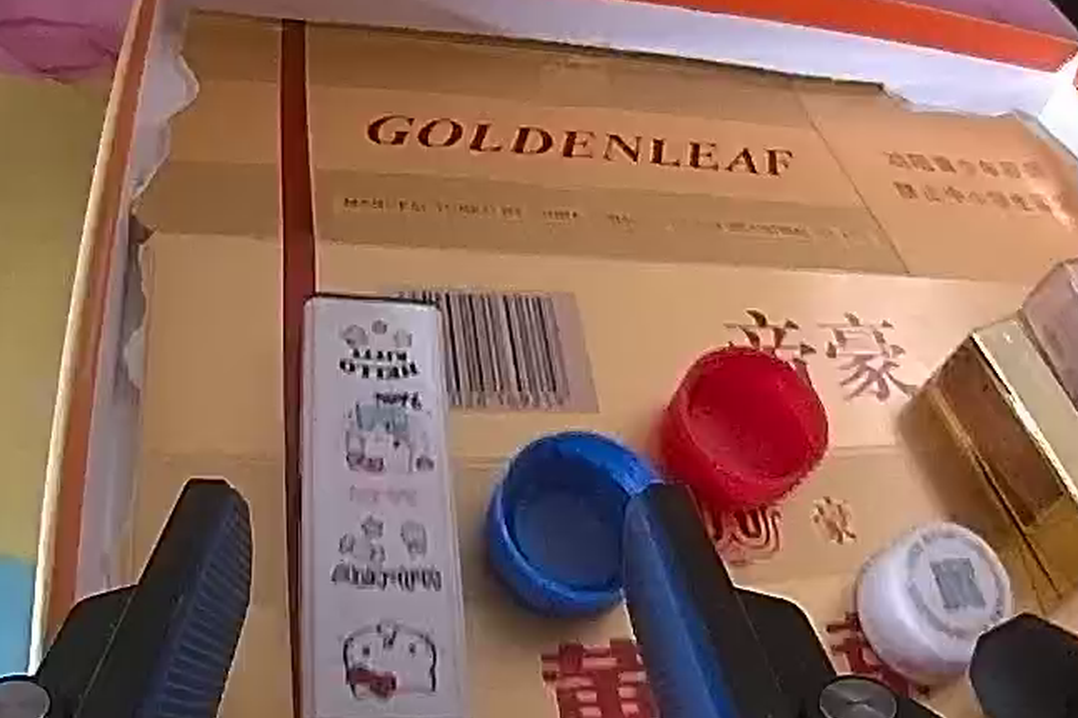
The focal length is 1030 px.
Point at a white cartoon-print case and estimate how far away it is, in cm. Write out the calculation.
Position in the image: (382, 517)
Endpoints: (297, 520), (454, 514)
Apparent span = √((454 - 297)² + (520 - 514)²) = 157 px
True span ≈ 2.4 cm
Depth = focal length × true span / apparent span = 1030 × 2.4 / 157 = 15.7 cm
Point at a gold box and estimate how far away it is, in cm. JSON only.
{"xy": [1032, 458], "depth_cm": 18.6}
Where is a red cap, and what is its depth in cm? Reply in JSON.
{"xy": [743, 428], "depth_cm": 18.9}
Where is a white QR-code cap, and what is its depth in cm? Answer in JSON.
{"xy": [935, 600], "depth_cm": 16.0}
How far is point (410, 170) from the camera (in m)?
0.229
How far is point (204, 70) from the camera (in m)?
0.243
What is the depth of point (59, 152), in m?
0.217
